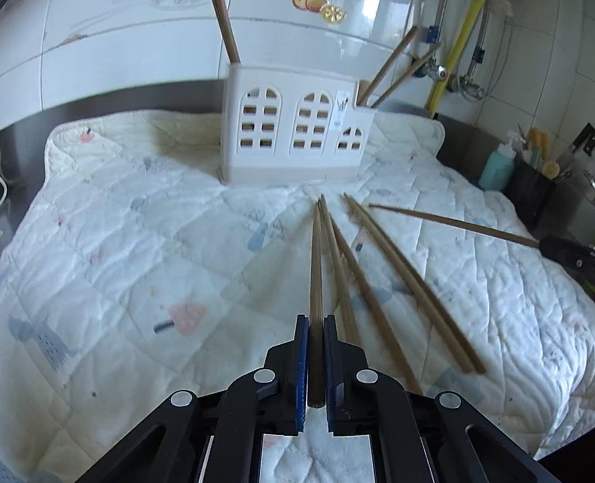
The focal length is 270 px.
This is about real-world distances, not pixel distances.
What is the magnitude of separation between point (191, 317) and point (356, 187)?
0.271m

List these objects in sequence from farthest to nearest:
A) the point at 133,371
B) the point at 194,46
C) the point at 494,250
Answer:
1. the point at 194,46
2. the point at 494,250
3. the point at 133,371

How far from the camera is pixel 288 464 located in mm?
101

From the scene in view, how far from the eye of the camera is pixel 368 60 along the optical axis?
41.3cm

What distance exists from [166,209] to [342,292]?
0.193 m

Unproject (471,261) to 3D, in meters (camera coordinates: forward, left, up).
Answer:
(0.257, -0.194, -0.021)

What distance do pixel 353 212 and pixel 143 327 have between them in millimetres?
238

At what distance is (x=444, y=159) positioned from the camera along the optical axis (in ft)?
1.945

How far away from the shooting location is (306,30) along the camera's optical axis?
13.83 inches

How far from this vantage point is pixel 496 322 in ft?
0.621

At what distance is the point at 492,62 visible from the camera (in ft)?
1.496

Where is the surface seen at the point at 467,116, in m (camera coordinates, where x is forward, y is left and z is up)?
(0.555, -0.442, 0.341)

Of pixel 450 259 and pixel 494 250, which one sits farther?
pixel 494 250

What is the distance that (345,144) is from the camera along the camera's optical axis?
0.330 metres

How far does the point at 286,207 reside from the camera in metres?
0.284

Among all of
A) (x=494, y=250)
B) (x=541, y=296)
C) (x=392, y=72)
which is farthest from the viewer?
(x=392, y=72)

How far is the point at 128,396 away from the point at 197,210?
18.9cm

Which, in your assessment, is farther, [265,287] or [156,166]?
[156,166]

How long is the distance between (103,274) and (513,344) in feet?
1.163

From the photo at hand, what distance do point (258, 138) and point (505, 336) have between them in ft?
1.060

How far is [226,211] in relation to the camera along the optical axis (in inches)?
10.39

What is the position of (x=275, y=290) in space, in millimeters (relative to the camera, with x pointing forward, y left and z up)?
(193, 16, -35)

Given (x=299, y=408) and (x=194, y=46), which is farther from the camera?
(x=194, y=46)
